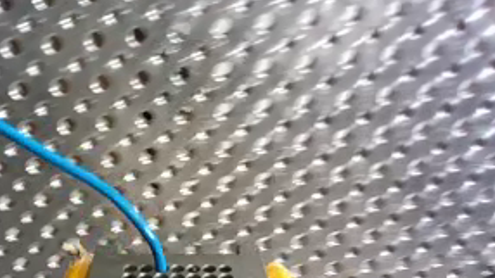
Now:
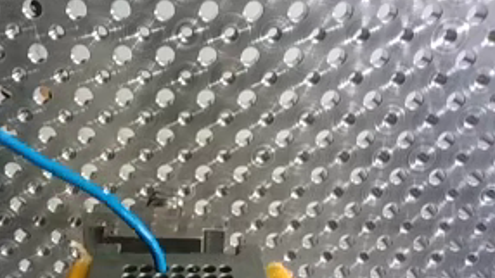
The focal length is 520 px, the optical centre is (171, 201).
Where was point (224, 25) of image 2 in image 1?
out of view
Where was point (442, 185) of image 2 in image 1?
out of view
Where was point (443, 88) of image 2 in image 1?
out of view
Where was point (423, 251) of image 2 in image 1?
out of view
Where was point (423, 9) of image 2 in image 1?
out of view
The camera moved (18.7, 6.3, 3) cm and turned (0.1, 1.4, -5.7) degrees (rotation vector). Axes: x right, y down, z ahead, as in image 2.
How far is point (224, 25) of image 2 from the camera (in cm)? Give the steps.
Match in image 1: out of view, so can't triangulate
Depth by eye ≈ 24.0 cm
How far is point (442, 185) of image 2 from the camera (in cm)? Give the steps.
Match in image 1: out of view, so can't triangulate
Depth by eye ≈ 27.2 cm
